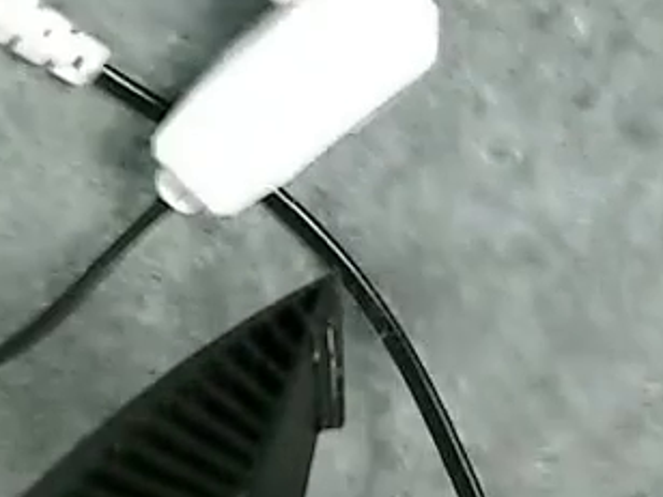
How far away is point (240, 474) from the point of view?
0.100 m

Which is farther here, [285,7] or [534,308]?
[534,308]

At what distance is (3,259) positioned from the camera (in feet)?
0.671

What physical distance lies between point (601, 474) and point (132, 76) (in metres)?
0.136

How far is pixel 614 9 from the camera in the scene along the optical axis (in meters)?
0.168

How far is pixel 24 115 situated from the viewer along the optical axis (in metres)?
0.188

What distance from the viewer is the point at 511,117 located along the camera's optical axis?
0.591ft

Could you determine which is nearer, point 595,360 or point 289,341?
point 289,341

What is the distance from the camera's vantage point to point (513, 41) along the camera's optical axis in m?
0.173

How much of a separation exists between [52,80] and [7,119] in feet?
0.041

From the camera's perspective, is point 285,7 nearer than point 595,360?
Yes

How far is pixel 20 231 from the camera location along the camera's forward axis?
0.201 m

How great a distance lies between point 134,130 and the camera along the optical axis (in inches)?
7.40

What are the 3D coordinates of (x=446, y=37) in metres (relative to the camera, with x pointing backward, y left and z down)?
(-0.173, -0.021, -0.038)

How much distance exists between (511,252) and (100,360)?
0.091 meters

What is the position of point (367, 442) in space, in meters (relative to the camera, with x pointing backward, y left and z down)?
(-0.223, -0.008, 0.043)

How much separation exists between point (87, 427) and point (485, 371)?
89mm

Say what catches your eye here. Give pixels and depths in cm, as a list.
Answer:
- white block (300, 72): 15.3 cm
